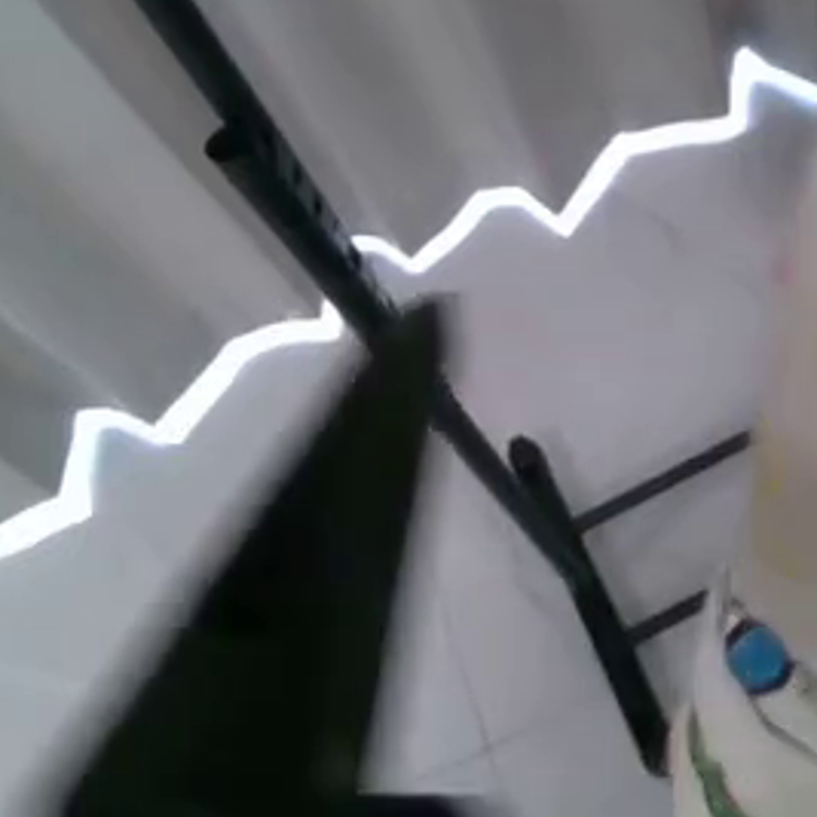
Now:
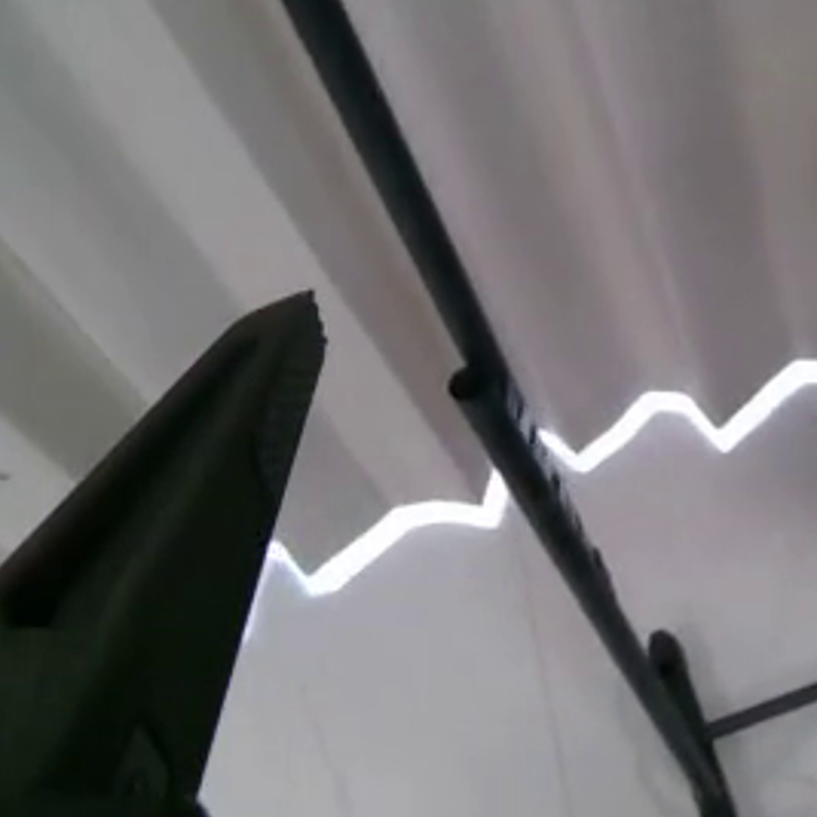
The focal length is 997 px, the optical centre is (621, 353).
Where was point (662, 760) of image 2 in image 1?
[532, 553]
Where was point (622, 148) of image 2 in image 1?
out of view
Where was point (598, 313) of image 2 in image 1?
[417, 110]
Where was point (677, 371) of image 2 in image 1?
[507, 166]
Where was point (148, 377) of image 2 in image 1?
out of view
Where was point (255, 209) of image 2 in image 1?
[0, 9]
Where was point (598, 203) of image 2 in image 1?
out of view
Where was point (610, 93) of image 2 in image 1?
out of view
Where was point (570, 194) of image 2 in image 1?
out of view
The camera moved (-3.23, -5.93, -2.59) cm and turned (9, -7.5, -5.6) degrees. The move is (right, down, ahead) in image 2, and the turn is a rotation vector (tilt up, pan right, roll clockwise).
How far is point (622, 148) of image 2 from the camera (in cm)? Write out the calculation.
In image 1: out of view, so can't triangulate
Estimated depth ≈ 101.3 cm
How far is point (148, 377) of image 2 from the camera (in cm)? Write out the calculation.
In image 1: out of view, so can't triangulate
Estimated depth ≈ 106.7 cm
